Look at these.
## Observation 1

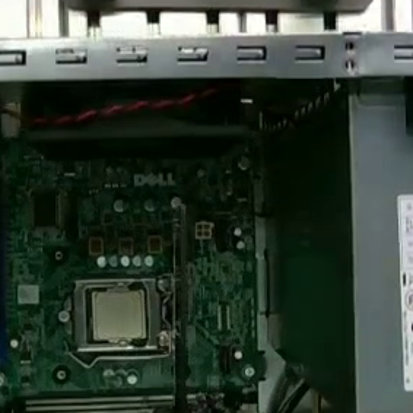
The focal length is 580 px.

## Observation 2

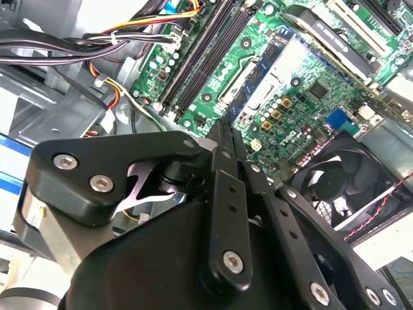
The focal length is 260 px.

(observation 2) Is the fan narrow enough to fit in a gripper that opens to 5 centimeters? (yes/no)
no
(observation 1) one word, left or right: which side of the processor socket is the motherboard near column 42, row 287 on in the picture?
left
